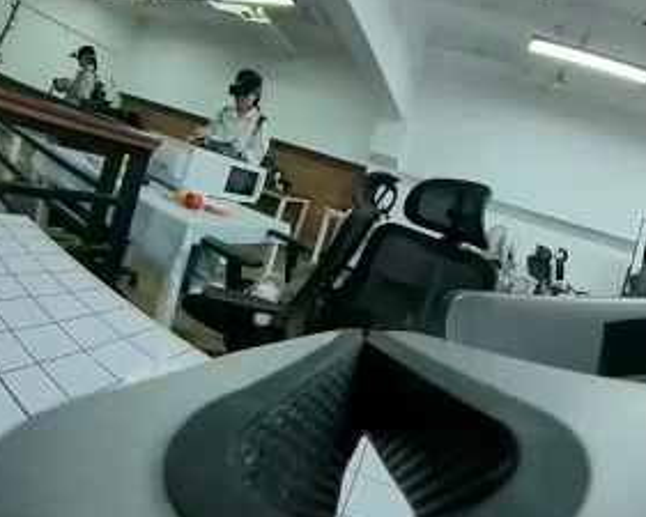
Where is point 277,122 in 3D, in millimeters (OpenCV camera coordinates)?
(-679, -1883, 4636)

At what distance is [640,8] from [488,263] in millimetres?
3395

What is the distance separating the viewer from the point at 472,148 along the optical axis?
3.78m

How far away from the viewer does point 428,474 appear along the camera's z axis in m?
0.09

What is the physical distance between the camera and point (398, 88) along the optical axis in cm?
325.4

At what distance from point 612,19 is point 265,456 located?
163.07 inches

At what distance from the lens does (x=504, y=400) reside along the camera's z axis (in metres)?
0.07

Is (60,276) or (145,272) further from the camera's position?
(145,272)

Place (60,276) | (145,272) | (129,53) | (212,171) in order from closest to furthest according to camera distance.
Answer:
(60,276) < (212,171) < (145,272) < (129,53)

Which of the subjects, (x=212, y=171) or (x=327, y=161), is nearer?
(x=212, y=171)

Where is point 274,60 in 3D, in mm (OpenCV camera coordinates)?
(-769, -2862, 4549)

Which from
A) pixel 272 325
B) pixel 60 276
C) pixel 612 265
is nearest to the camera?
pixel 60 276

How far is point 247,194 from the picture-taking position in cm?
211.9

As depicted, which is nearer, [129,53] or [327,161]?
[327,161]

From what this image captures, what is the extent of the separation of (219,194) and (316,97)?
318.0cm

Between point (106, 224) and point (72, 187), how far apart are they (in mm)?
480

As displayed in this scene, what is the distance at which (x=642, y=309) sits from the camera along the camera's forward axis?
0.10 meters

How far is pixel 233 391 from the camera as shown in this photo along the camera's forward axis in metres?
0.09

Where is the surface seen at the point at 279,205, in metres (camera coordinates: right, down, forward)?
(-0.553, -0.648, 4.341)

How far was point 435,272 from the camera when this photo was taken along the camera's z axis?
3.119 feet

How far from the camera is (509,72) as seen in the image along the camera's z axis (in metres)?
3.52

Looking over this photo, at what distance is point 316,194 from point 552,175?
118.92 inches

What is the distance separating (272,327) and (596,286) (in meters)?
4.02
